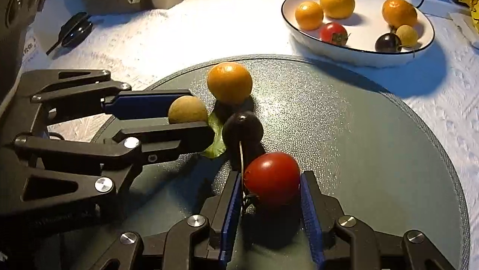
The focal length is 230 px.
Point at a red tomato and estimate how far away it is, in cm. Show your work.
Position in the image: (270, 177)
Opposite edges: (257, 157), (291, 199)
Span in pixels = sqrt((291 - 257)**2 + (199 - 157)**2) = 54 px
Physical span ~ 2.8 cm
Depth = focal length * physical span / span in pixels = 230 * 2.8 / 54 = 11.9 cm
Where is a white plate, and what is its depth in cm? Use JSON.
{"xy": [366, 24], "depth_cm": 24.3}
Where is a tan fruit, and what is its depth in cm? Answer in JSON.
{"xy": [185, 109], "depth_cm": 12.7}
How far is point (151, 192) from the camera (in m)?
0.14
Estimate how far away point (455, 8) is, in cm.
24.8
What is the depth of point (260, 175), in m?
0.11
